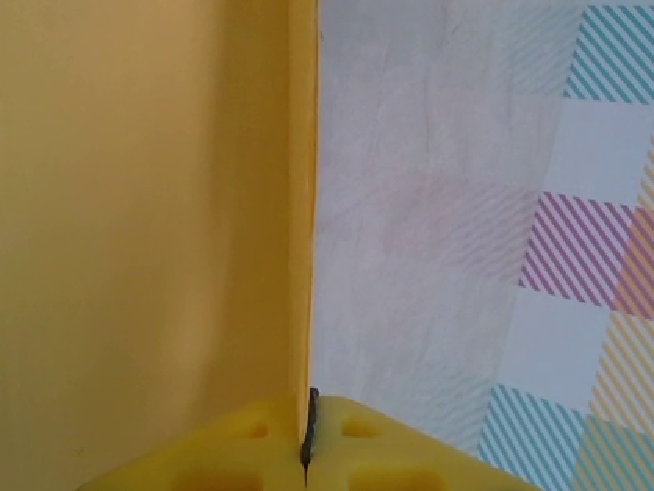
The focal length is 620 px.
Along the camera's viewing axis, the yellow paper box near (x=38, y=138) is 13 centimetres out.
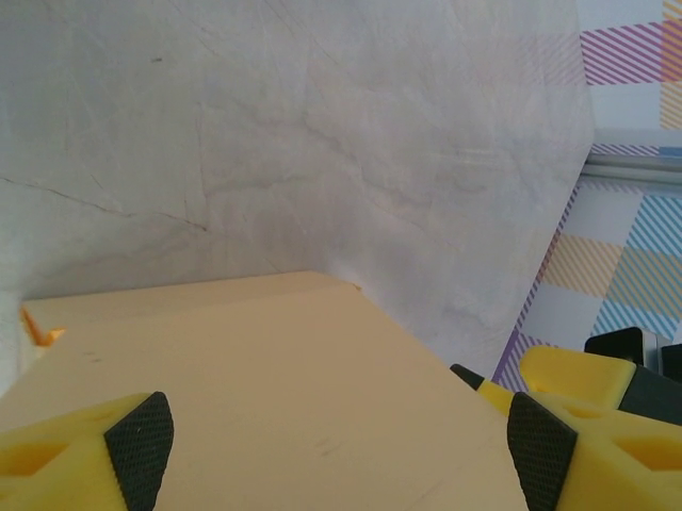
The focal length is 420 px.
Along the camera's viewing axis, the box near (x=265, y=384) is 15 centimetres out.
